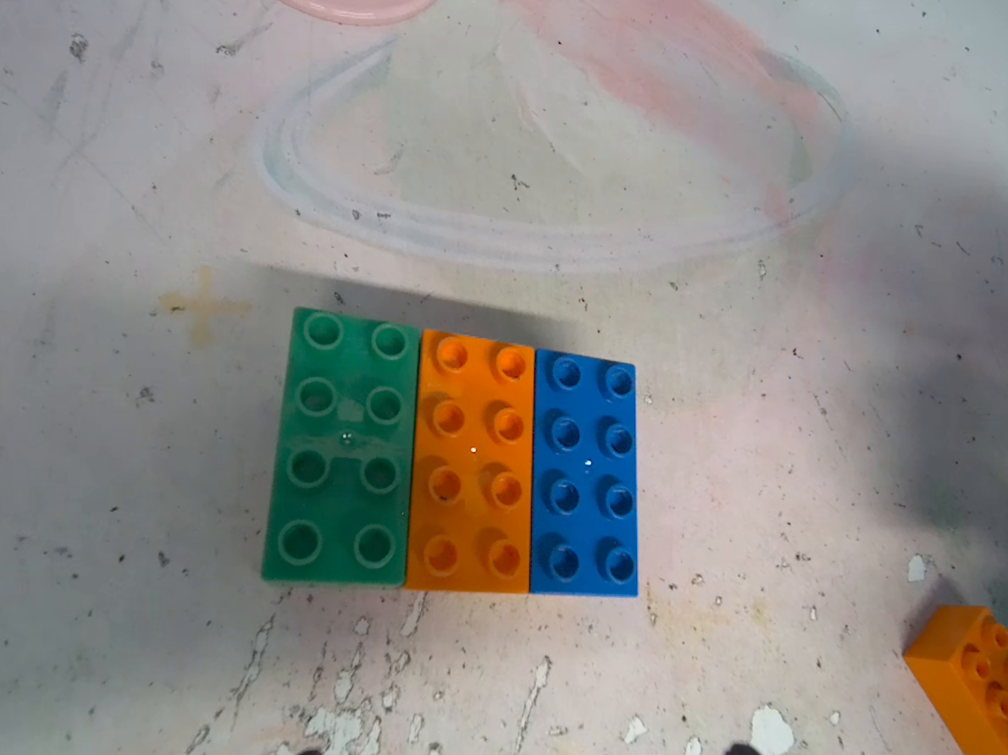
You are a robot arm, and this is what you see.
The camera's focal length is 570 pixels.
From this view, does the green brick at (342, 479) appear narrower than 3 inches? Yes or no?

yes

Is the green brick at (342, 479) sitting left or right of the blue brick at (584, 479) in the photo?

left

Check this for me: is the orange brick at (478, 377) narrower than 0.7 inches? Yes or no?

no

